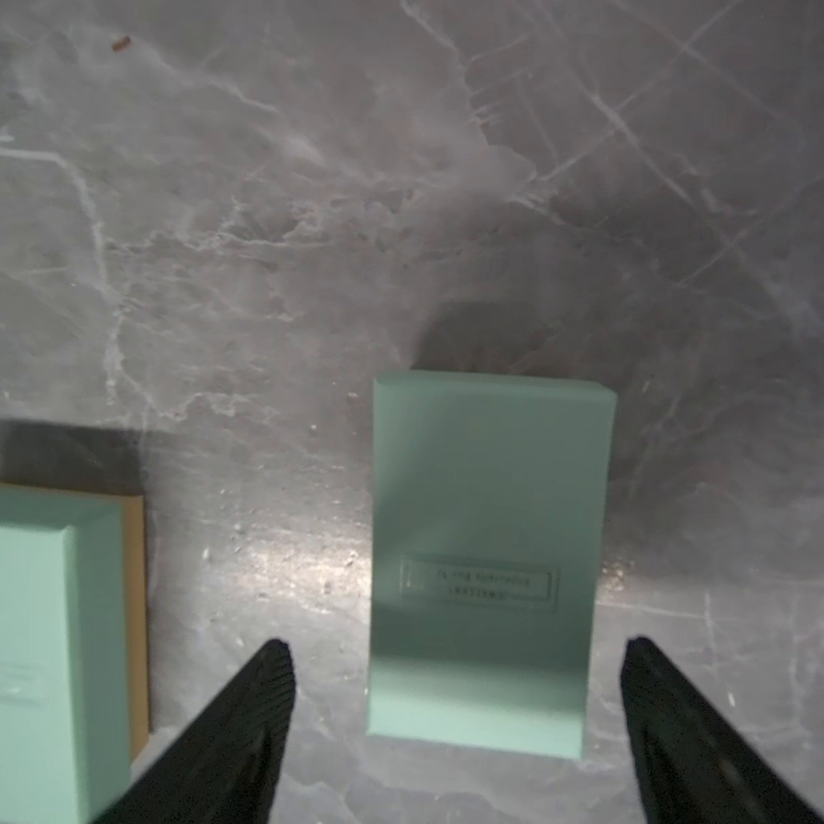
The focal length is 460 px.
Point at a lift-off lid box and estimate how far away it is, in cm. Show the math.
Pixel: (483, 557)
Edges: (372, 552), (598, 573)
Span in the image = √((598 - 372)² + (573 - 552)²) = 227 px
Real span ≈ 4.8 cm
Depth = focal length × real span / span in the image = 460 × 4.8 / 227 = 9.7 cm
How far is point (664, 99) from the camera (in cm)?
11.1
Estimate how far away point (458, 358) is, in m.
0.123
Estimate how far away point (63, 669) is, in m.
0.113
